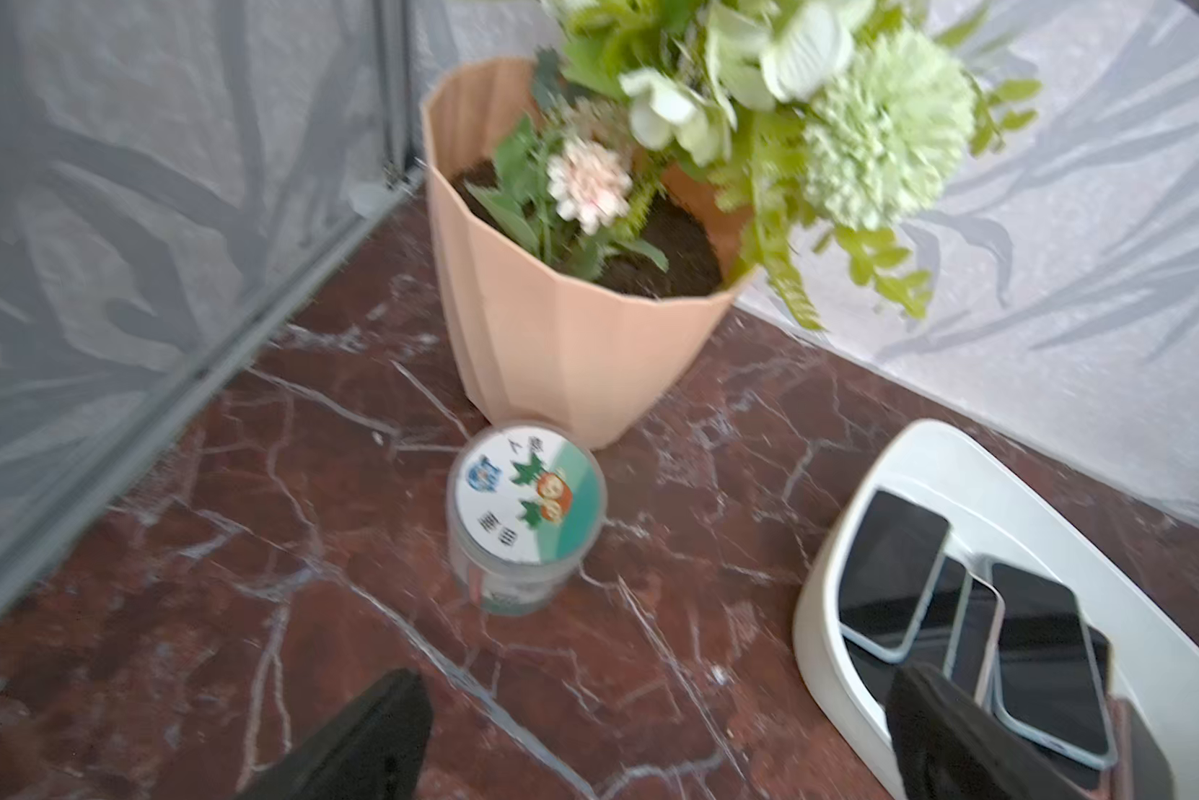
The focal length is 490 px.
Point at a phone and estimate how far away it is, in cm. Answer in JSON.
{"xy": [1046, 694], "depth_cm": 36.8}
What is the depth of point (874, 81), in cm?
16.3
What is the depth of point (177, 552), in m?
0.264
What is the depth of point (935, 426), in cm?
43.4
